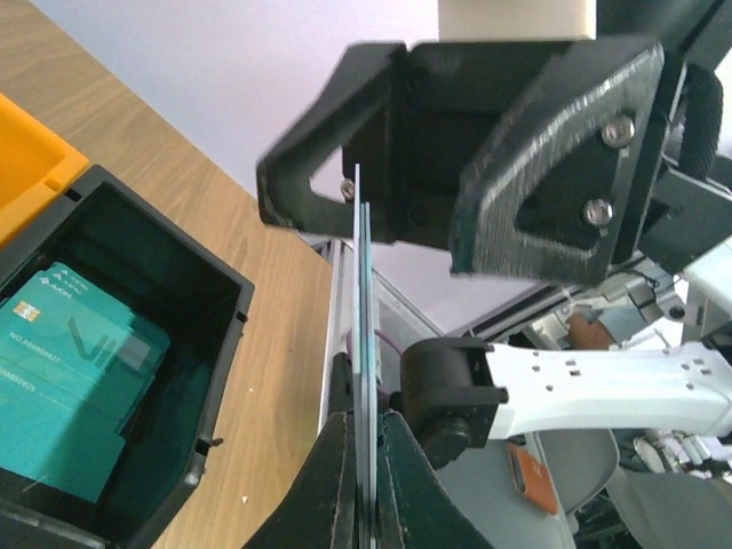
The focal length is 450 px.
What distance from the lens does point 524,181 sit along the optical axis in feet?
0.267

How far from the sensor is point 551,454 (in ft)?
3.049

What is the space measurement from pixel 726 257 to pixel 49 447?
1.238 ft

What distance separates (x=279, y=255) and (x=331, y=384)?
0.156 metres

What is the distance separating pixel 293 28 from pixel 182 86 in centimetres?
14.1

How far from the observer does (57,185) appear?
0.225m

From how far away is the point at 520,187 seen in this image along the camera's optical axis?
0.081m

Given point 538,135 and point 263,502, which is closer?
point 538,135

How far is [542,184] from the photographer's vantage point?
0.122 metres

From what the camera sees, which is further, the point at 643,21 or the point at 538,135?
the point at 643,21

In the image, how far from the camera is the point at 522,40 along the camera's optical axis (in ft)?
0.410

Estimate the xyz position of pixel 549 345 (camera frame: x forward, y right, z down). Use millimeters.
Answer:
(1361, 564, 203)

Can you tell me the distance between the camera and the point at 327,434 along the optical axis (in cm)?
8.1

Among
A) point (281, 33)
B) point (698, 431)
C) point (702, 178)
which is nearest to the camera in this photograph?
point (702, 178)

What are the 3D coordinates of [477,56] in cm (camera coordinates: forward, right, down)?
(13.1, 3.3, -6.6)

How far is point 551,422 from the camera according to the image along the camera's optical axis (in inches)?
13.45

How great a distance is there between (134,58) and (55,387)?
0.387 metres

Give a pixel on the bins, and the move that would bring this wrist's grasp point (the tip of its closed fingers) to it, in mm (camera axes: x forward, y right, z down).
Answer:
(173, 240), offset (180, -118, -58)
